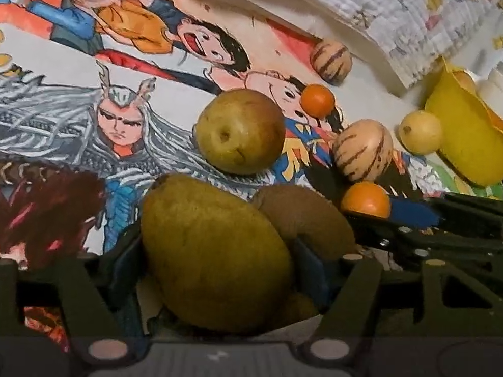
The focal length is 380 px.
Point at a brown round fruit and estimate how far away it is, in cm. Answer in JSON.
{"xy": [239, 132], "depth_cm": 20.6}
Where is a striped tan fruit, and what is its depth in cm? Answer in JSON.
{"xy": [363, 147], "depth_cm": 28.5}
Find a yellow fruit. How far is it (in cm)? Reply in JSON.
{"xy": [420, 132], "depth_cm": 40.3}
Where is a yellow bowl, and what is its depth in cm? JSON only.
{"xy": [476, 147], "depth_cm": 42.1}
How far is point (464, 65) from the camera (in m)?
0.53
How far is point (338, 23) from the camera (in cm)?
42.8
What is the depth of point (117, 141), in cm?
20.7
